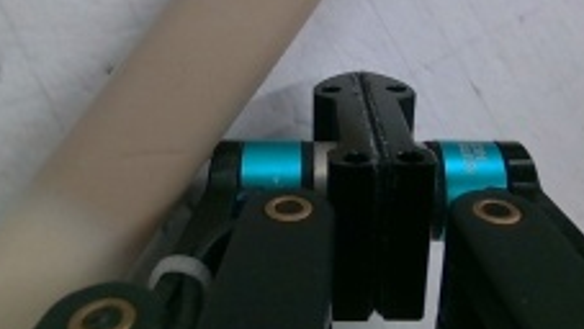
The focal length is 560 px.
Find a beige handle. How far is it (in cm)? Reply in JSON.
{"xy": [73, 232], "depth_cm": 6.3}
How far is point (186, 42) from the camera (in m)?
0.078
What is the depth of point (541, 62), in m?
0.171
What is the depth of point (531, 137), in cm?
15.2
